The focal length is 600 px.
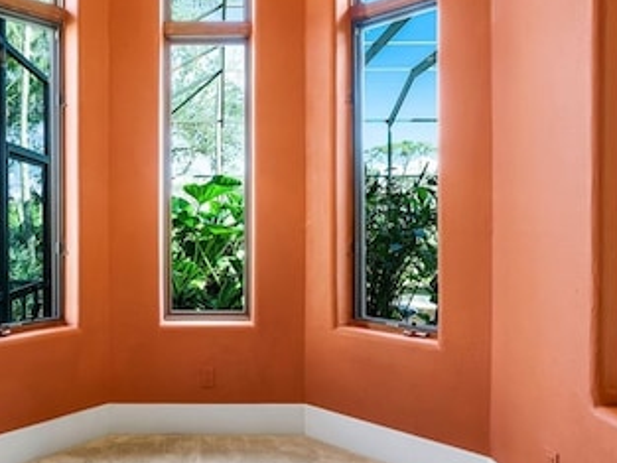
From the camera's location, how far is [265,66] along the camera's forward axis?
356 cm

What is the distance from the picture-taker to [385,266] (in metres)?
3.52

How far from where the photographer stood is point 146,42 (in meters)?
3.45

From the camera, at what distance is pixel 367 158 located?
3.57 m

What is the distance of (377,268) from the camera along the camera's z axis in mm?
3546

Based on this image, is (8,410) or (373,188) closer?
(8,410)

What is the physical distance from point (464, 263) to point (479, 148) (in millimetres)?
548

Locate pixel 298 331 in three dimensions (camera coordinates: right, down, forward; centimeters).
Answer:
(-8, 60, 364)

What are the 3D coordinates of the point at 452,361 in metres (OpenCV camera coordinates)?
(0.68, 0.63, 3.09)

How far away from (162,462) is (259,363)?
0.81 metres

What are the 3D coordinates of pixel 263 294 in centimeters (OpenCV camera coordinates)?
(-29, 38, 360)

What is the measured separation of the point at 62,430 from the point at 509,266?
2469 mm

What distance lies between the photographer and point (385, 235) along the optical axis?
11.6ft

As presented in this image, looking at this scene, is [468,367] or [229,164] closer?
[468,367]

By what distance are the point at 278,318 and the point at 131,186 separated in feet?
3.91

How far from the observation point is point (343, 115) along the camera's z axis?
139 inches

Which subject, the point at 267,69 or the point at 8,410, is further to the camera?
the point at 267,69

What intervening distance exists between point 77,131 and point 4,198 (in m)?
0.56

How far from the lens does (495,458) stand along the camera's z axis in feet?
9.69

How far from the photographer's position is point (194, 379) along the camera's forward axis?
11.7ft

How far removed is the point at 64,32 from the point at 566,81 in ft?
8.53
